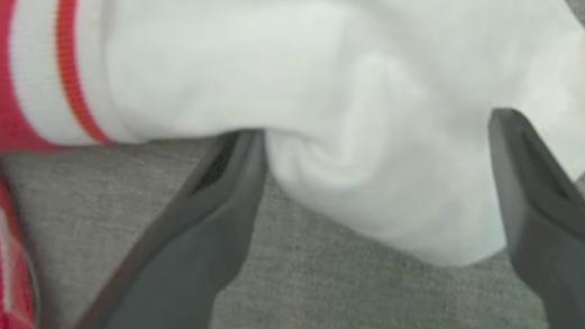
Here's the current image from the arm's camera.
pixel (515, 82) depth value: 4.2 in
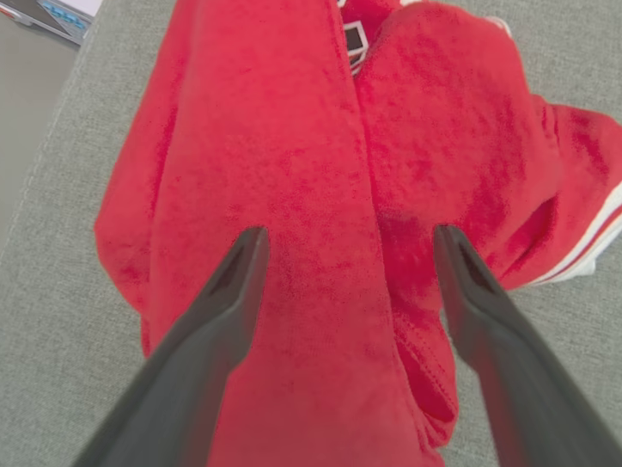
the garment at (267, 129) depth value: 4.6 in
